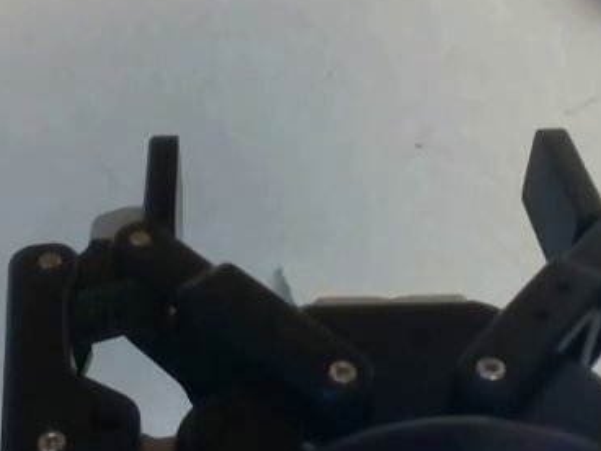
How far do you reckon the point at [93, 107] is from the point at [95, 448]? Use cm. Roughly is fine. Write numbers in words.

thirty-three centimetres

Which is the more faraway one, the point at [95, 448] or the point at [2, 291]?

the point at [2, 291]

For the point at [536, 252] and the point at [402, 54], whose distance to the camera is larger?

the point at [536, 252]

Find the distance between the point at [120, 89] and the camera. Use cm. Roughly is fine. Write numbers in words.

forty-five centimetres

How far away does the point at [93, 177] sit from the point where this was shot? Use cm. Roughly is fine. Write numbers in words.

forty-eight centimetres

If I'm looking through this camera, how far away is the point at [93, 107]? Use cm. Roughly is fine. Write numbers in words.

forty-six centimetres

